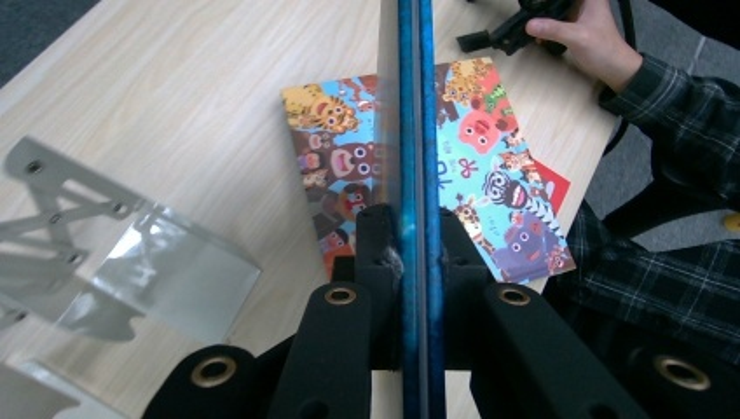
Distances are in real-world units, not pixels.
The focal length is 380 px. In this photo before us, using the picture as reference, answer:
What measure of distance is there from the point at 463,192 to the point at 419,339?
1.130 feet

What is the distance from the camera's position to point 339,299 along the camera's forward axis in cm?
7.4

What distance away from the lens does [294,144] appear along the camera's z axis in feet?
1.283

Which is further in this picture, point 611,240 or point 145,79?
point 611,240

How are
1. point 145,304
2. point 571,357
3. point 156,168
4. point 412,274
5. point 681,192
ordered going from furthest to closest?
point 681,192 > point 156,168 > point 145,304 > point 412,274 > point 571,357

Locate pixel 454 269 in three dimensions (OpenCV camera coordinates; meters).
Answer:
(0.018, 0.013, 0.079)

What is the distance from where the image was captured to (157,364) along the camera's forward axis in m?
0.347

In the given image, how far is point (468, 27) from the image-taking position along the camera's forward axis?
50.4cm

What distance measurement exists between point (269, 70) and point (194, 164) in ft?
0.460

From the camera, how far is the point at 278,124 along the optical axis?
1.397 ft

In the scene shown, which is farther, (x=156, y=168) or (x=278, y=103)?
(x=278, y=103)

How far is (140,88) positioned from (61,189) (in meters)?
0.187

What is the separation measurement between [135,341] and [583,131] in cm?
56.3

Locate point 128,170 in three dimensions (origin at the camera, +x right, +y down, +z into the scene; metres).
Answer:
(-0.247, -0.040, 0.387)

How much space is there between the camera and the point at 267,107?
429 millimetres

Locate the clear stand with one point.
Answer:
[131, 254]

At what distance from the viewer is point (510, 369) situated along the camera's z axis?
2.35 inches

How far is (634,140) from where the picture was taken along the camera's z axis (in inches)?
52.82
